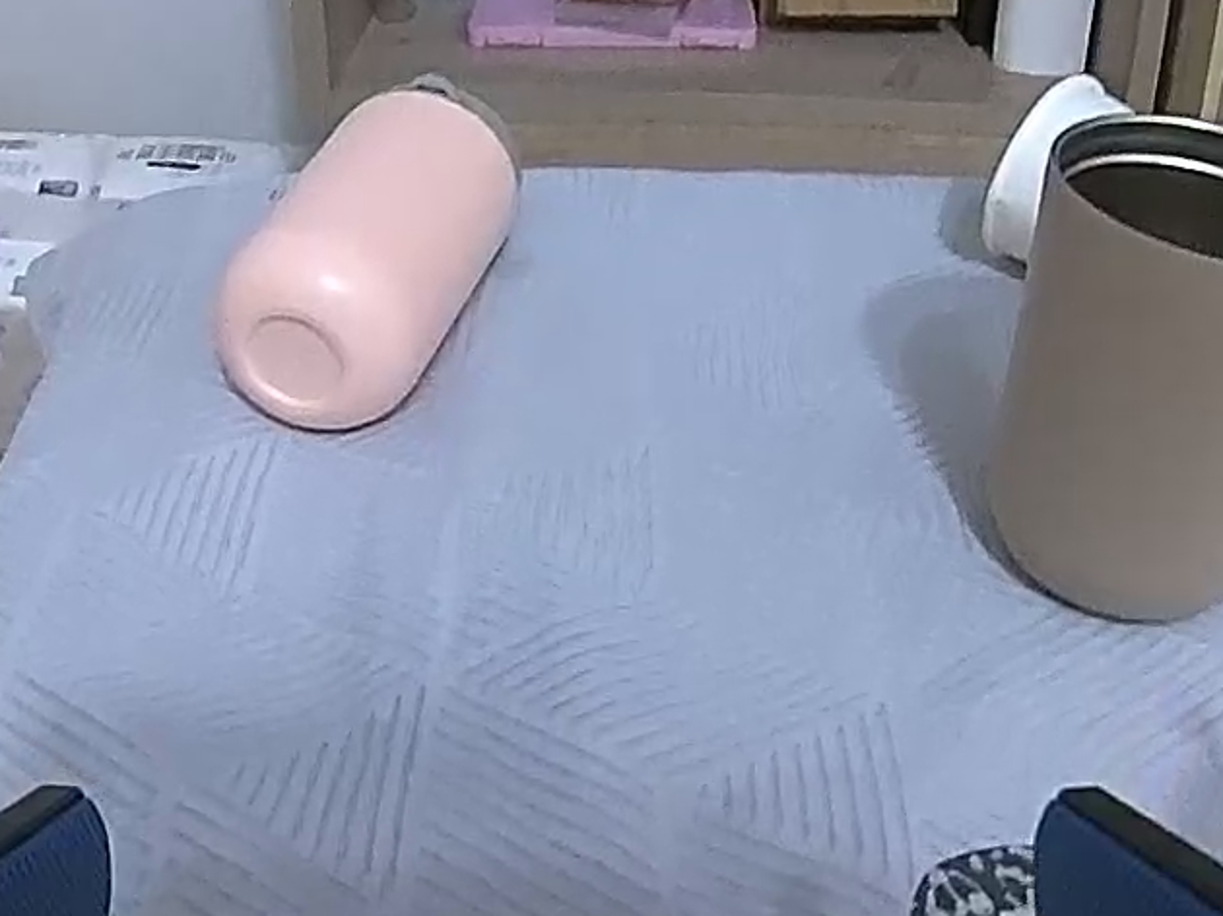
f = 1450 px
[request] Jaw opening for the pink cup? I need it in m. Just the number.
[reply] 0.059
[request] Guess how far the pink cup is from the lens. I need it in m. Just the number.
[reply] 0.363
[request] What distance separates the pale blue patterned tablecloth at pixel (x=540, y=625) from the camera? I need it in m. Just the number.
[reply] 0.328
